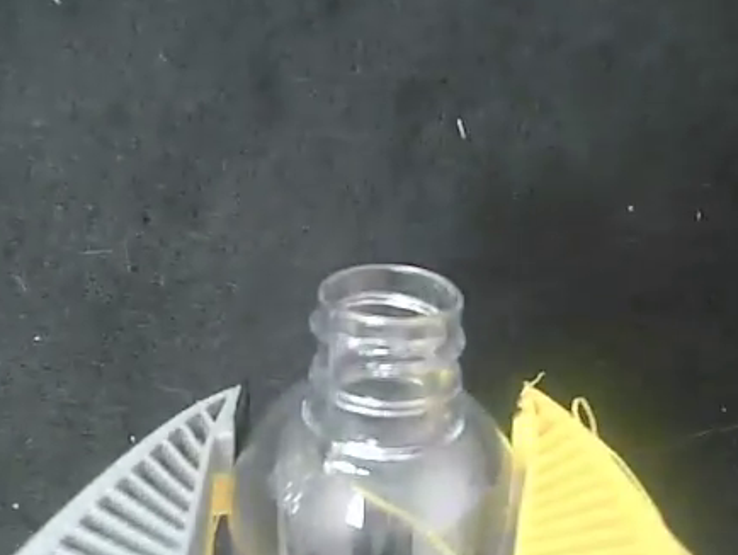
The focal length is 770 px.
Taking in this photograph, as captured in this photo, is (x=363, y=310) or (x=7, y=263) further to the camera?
(x=7, y=263)

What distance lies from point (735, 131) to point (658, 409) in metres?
0.051

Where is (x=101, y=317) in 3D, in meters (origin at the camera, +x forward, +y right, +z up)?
(0.151, -0.053, -0.008)

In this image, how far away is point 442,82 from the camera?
0.132m

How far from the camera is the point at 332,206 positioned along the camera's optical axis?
0.140 metres

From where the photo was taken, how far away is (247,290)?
14.6cm

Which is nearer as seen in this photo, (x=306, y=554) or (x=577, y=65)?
(x=306, y=554)

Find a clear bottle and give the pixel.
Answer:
(376, 537)

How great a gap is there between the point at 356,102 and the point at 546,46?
33 millimetres

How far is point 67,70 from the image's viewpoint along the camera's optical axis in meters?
0.139

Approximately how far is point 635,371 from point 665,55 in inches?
2.17

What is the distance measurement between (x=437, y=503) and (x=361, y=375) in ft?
0.060

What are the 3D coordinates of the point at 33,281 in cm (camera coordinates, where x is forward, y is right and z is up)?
(15.1, -6.6, -0.1)

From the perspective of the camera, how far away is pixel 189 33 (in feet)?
0.441

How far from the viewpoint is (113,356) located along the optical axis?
15.3 centimetres

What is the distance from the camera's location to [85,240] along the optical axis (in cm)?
14.7

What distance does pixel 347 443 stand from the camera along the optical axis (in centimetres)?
9.8
